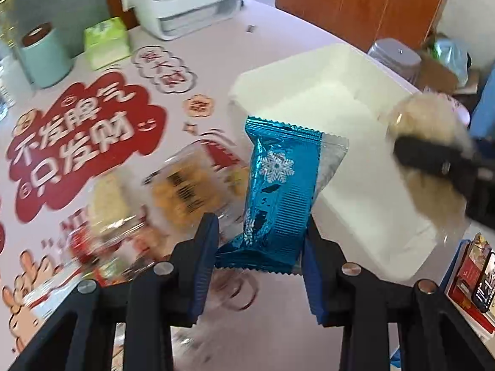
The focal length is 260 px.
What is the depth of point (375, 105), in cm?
41.2
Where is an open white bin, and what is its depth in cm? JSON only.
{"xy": [339, 122], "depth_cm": 41.1}
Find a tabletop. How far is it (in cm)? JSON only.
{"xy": [268, 355], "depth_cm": 21.8}
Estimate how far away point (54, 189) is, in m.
0.32
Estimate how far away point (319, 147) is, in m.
0.11
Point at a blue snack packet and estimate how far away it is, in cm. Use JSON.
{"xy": [276, 203], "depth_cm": 9.8}
